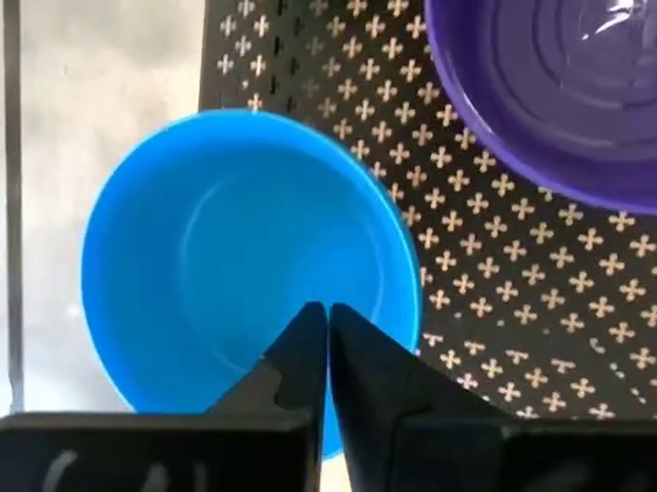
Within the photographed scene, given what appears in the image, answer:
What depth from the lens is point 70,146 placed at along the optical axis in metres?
0.359

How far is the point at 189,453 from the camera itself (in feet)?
0.111

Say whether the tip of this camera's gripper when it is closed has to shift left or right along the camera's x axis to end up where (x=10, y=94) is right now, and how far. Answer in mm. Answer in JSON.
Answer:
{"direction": "left", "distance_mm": 295}

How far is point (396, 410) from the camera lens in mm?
61

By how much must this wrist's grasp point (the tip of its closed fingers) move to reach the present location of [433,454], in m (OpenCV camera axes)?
(0.011, 0.003, -0.059)

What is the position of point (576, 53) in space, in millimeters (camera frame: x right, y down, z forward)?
(82, -64, 154)

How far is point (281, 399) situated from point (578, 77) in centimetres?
15.1

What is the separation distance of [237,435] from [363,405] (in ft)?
0.141

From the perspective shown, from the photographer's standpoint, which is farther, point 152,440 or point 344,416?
point 344,416

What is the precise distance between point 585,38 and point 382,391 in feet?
0.479

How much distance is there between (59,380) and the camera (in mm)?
403

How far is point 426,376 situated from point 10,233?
46.8cm

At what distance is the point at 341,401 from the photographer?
88 mm

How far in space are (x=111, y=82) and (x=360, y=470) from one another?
1.156ft

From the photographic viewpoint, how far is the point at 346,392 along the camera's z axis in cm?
8.4

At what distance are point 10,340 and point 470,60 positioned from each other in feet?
1.608

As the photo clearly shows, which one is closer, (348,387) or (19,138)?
(348,387)

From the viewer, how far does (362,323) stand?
0.093 meters

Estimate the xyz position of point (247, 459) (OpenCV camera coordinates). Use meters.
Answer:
(-0.007, 0.017, 0.035)

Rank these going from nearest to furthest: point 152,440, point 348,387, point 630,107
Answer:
point 152,440
point 348,387
point 630,107

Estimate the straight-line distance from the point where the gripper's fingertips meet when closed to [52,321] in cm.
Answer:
39.2

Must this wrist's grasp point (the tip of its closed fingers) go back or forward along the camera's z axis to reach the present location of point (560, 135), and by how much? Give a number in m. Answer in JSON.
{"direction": "forward", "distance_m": 0.047}

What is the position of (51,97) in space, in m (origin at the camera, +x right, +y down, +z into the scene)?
(-0.239, -0.128, 0.362)

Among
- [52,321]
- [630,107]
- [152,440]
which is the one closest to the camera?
[152,440]

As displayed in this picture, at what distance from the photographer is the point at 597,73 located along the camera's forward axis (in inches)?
6.01

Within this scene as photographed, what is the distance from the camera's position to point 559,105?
157 mm
